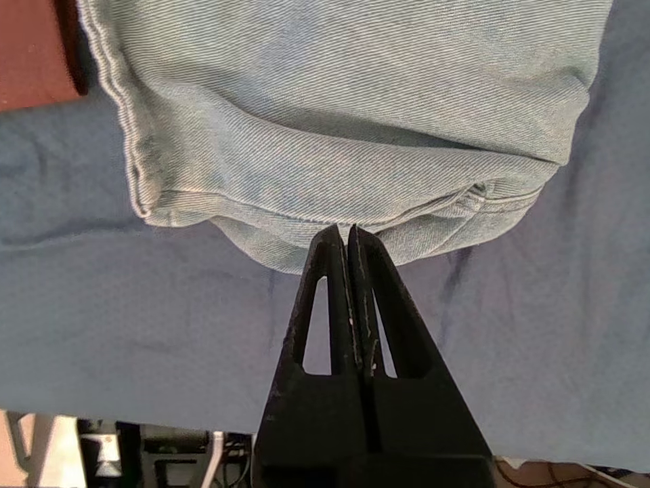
Distance, the spot at pixel [460, 43] to the denim shorts near [345, 101]? Measure in centimeters. Format: JSON
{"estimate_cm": 5.6}

Distance, the spot at pixel [271, 185] to the spot at pixel [550, 409]? Measure in centimeters. Format: JSON
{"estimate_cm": 31.7}

Distance, the spot at pixel [508, 414] to the spot at pixel [362, 122]? Measure in centimeters. Format: JSON
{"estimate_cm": 28.9}

Distance, the spot at pixel [470, 207] to the spot at pixel [451, 199]? Measure in centimeters. Format: JSON
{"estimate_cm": 1.3}

distance from camera to the spot at pixel [508, 414]? Measure in centimeters. Format: JSON
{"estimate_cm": 36.4}

what depth is the denim shorts near [345, 101] at
Measure in centimeters. Format: JSON
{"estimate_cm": 19.6}

